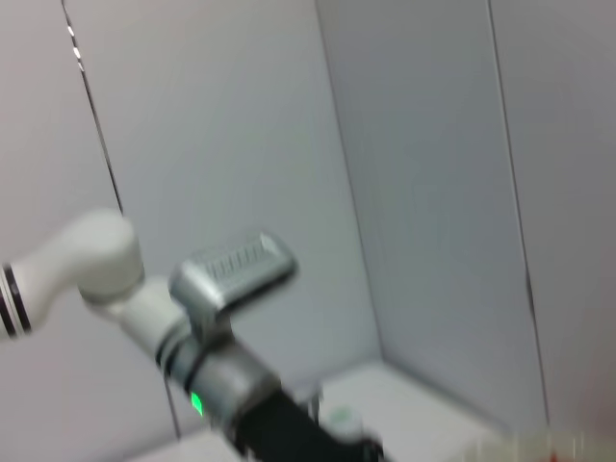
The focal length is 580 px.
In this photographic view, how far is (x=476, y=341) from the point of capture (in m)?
0.744

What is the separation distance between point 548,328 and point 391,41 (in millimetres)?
400

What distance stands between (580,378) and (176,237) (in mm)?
566

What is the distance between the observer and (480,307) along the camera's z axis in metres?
0.717

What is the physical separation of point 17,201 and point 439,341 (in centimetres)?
60.5

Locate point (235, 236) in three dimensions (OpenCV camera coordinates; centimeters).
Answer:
(-12.3, 0.6, 90.5)

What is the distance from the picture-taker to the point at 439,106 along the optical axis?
0.694 m

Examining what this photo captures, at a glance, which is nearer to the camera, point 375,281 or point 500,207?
point 500,207

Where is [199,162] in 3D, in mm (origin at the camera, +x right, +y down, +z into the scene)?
(-171, -105, 871)

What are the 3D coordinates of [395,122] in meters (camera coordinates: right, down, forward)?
(0.109, -0.149, 0.792)

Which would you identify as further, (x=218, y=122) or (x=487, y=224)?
(x=218, y=122)

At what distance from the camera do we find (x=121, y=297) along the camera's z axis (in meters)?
0.487

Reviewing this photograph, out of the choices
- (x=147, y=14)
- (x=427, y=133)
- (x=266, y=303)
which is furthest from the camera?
(x=266, y=303)

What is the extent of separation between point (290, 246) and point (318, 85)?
0.263 metres

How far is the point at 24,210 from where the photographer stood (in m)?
0.786

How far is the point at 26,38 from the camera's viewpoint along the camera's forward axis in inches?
30.21

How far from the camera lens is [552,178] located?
560 millimetres

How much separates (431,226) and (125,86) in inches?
18.34

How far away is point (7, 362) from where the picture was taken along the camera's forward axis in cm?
79.6

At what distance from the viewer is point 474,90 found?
63.1cm

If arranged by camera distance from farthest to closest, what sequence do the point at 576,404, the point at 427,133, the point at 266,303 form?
the point at 266,303, the point at 427,133, the point at 576,404

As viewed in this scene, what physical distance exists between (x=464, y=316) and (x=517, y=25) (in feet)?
1.196

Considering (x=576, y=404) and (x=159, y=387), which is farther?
(x=159, y=387)
